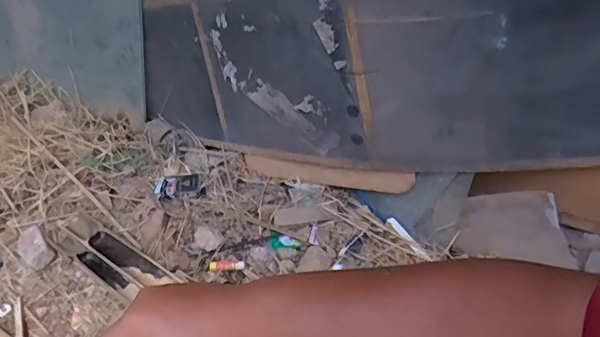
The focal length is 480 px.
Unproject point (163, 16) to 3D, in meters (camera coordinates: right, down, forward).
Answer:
(-0.345, -0.385, 1.221)

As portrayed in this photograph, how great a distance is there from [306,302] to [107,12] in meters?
1.23

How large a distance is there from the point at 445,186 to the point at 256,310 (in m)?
0.69

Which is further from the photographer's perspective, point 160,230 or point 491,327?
point 160,230

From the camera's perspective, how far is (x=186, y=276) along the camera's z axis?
1025 mm

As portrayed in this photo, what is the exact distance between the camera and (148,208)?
1134 millimetres

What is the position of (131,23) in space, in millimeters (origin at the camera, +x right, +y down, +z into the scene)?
(-452, -389, 1300)

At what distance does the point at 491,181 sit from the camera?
0.91 meters

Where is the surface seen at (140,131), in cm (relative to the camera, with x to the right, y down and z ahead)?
(-46.9, -10.8, 142.3)

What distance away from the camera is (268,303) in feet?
1.13

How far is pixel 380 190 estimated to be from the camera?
3.380 feet

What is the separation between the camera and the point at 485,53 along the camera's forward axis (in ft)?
2.57

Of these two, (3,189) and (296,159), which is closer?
(296,159)

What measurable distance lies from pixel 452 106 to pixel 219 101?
599 millimetres

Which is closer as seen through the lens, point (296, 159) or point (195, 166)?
point (296, 159)

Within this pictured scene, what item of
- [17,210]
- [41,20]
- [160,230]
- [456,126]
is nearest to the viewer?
[456,126]

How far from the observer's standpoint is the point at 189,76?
126.2cm

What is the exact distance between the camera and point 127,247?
1.05m

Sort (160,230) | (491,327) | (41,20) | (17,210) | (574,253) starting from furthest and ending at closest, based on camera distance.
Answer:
1. (41,20)
2. (17,210)
3. (160,230)
4. (574,253)
5. (491,327)

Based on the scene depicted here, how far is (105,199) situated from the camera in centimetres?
120.9

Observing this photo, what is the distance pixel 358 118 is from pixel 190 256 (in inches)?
18.58

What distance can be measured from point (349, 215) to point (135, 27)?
0.77m

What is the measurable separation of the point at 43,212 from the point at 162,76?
0.47 meters
